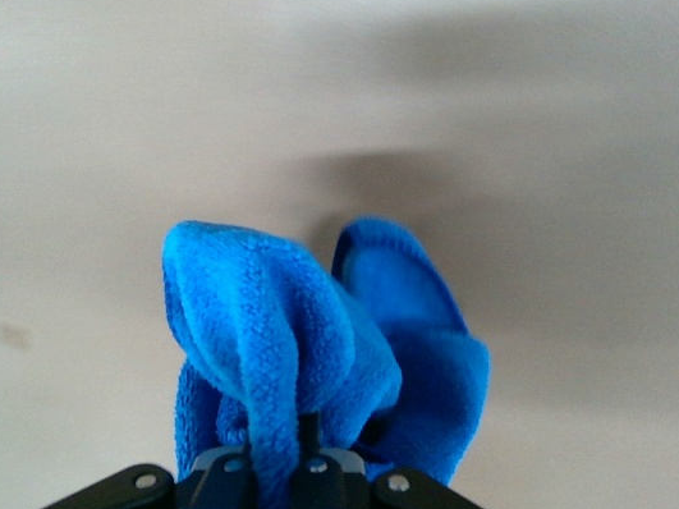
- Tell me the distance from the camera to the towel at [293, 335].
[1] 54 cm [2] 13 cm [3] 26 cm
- 2
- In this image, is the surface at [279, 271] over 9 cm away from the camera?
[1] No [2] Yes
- 2
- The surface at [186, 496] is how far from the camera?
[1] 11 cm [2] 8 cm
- 1
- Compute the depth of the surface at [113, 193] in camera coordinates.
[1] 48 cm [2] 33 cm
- 2
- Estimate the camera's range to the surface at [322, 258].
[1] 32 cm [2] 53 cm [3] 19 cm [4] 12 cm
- 1
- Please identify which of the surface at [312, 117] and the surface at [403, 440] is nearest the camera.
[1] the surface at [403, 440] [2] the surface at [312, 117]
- 1
